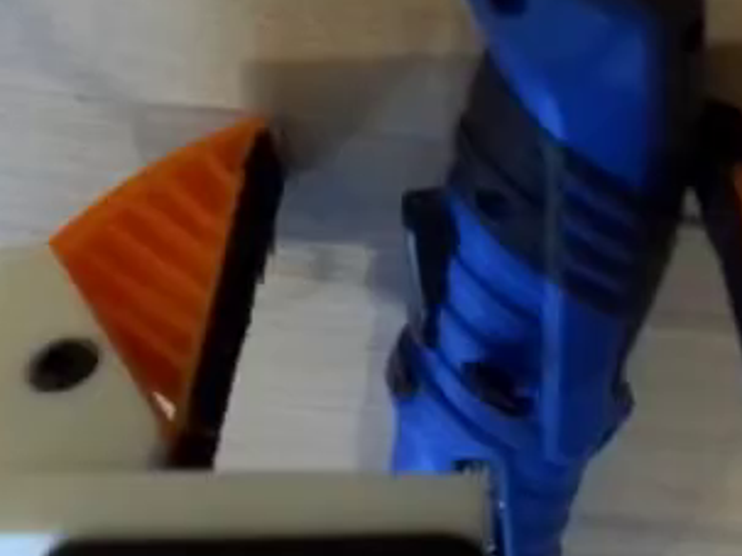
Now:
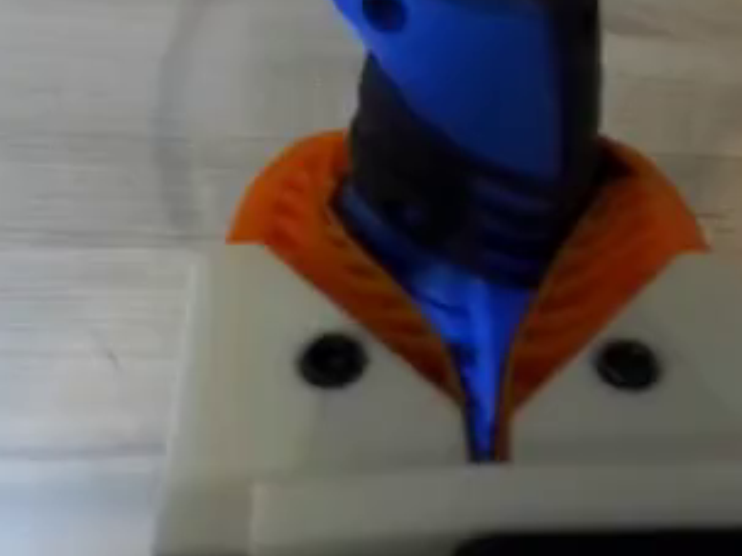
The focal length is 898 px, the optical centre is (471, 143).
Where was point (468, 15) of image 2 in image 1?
moved
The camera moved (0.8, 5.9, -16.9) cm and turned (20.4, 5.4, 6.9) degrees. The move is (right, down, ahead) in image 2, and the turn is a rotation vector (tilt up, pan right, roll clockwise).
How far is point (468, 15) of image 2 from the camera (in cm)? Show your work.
Match in image 1: it moved, so can't triangulate
Estimated depth ≈ 16.8 cm
